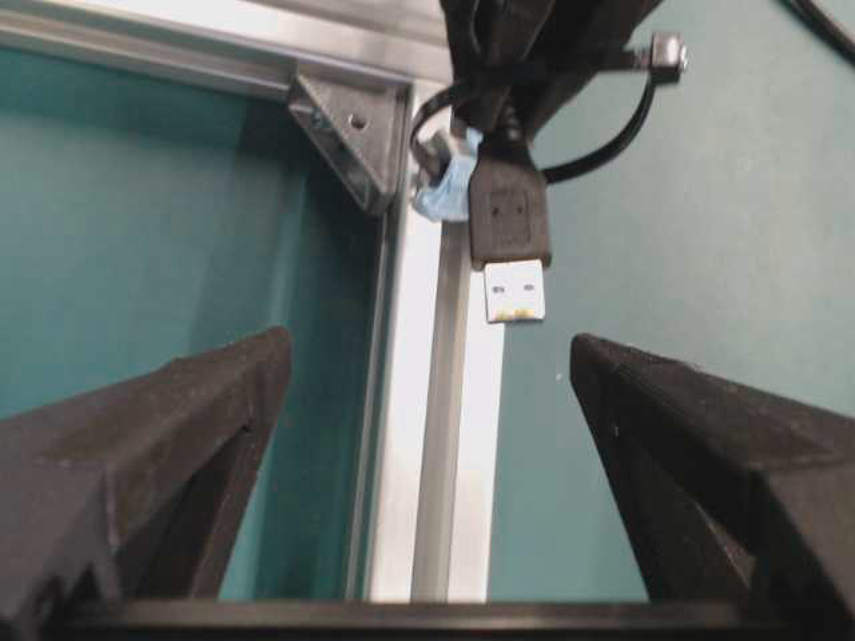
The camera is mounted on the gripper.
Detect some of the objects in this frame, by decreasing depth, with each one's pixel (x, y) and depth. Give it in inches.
1. metal corner bracket: [358, 131]; 8.5 in
2. light blue plastic piece: [448, 200]; 8.2 in
3. black cable: [572, 170]; 8.1 in
4. black USB connector: [508, 206]; 6.8 in

